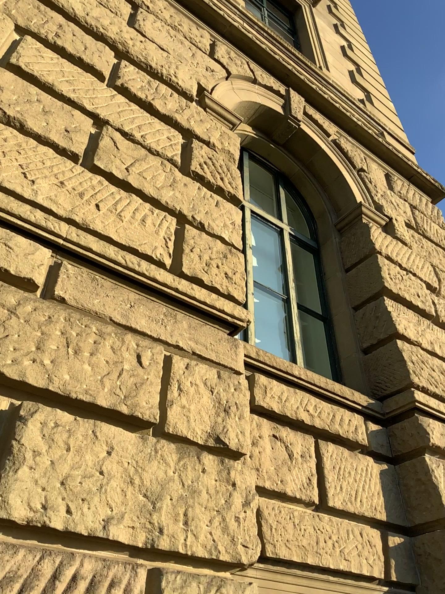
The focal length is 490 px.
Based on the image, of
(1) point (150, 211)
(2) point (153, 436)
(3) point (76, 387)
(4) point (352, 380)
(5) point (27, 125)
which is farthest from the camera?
(4) point (352, 380)

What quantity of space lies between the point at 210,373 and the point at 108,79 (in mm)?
2366

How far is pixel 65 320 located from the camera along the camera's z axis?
226 centimetres

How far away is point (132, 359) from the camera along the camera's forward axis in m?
2.36

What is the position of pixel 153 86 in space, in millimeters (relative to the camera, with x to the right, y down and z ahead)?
(-557, -1665, 4004)

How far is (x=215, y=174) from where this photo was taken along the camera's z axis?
382cm

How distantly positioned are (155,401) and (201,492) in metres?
0.46

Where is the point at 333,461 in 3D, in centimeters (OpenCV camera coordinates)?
(77, 117, 338)

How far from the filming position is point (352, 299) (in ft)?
15.9

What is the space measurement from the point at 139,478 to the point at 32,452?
1.50 ft

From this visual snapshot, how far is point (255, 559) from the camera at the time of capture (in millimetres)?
2254

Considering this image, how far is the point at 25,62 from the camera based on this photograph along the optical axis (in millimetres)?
3100

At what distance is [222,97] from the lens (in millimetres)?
4832

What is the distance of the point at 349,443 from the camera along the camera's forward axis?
3.57 meters

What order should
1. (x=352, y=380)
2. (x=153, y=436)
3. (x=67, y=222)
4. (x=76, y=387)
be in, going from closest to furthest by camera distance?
1. (x=76, y=387)
2. (x=153, y=436)
3. (x=67, y=222)
4. (x=352, y=380)

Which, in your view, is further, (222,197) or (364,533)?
(222,197)

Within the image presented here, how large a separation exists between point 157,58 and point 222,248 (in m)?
2.07

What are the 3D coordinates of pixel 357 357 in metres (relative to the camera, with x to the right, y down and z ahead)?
(1.22, 0.60, 4.46)

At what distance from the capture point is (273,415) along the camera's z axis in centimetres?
322

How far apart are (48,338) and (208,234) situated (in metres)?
1.51

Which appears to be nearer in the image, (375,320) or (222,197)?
(222,197)

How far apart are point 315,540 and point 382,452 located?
104cm

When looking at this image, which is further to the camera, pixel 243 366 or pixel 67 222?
pixel 243 366
